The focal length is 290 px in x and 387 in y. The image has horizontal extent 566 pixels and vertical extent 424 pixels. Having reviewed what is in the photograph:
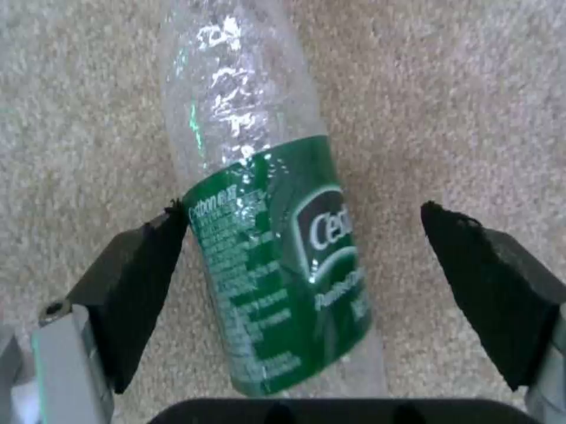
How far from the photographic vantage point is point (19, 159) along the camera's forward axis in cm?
14.0

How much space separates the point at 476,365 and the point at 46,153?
235 millimetres

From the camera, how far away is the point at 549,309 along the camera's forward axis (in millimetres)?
70

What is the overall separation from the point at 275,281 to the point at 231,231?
19mm

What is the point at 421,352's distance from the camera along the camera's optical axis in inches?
5.90

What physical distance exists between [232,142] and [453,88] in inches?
4.47

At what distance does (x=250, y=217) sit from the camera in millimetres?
95

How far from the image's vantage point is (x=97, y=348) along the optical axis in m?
0.073

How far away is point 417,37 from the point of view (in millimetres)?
139

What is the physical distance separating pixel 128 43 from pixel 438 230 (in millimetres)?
154

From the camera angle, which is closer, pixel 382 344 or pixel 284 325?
pixel 284 325

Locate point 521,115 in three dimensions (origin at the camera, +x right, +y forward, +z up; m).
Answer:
(0.119, 0.142, 0.036)

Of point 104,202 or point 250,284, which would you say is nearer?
point 250,284

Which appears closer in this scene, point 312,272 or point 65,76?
point 312,272

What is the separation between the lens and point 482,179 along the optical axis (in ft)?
0.474

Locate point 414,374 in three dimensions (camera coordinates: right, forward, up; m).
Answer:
(0.069, 0.151, -0.065)

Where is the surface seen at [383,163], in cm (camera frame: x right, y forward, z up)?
(5.0, 14.3, 1.8)

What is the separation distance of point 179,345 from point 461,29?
18.4 centimetres

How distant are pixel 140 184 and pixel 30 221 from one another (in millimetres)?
57

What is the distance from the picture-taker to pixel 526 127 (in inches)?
5.63

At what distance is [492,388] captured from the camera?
15.2 cm
